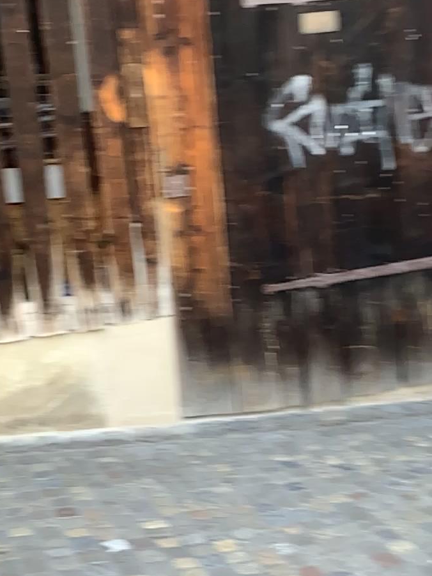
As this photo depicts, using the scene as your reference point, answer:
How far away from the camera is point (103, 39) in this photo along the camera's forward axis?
4641 millimetres

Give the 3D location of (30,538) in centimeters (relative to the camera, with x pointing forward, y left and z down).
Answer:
(374, 68, 91)

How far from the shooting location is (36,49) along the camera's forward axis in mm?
4567

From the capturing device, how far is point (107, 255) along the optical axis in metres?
4.83

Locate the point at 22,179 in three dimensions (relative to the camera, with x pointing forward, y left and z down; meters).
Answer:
(4.66, 0.88, -0.50)

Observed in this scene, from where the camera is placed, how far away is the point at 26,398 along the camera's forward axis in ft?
16.0

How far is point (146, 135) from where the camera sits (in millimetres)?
4769

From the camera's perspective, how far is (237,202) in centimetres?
496

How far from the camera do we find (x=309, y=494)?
421 centimetres

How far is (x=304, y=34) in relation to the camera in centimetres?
489

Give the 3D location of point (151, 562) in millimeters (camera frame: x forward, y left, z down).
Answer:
(3578, 227, 959)

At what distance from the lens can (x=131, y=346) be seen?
494cm
